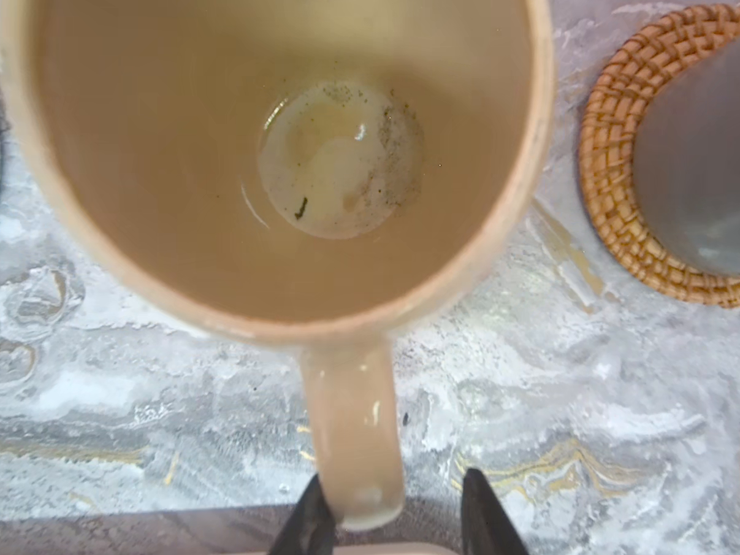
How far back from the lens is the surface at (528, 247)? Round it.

About 16 cm

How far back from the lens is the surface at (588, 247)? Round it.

About 16 cm

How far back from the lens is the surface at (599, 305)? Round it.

About 16 cm

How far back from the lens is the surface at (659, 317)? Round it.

About 16 cm

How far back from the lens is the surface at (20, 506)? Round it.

About 16 cm

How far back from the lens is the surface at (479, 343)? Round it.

About 16 cm

